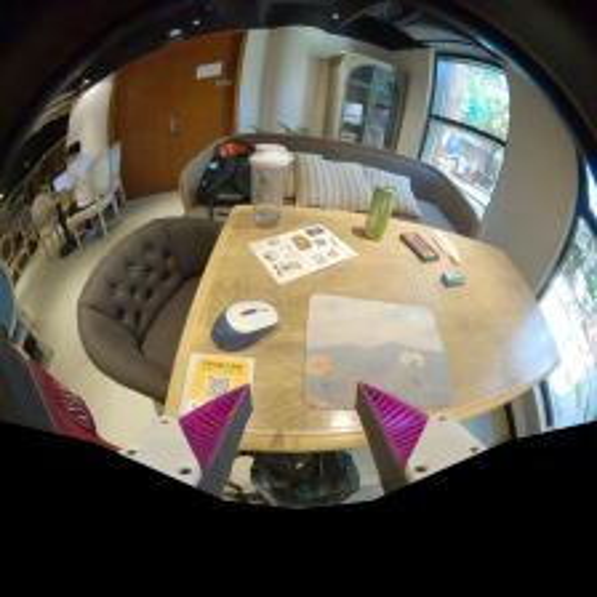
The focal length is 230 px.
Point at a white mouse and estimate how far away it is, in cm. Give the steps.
Location: (251, 315)
Endpoints: (215, 344), (269, 304)
Span in pixels = sqrt((269 - 215)**2 + (344 - 304)**2) = 67 px
Physical span ~ 10.6 cm
Distance = focal length * physical span / span in pixels = 230 * 10.6 / 67 = 36.4 cm
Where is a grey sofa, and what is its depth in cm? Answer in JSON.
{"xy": [139, 289], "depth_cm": 62.8}
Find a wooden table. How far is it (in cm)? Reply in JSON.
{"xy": [401, 281], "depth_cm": 49.1}
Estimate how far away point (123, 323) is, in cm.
53.7
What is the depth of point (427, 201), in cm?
148.1
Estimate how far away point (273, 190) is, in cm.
50.5
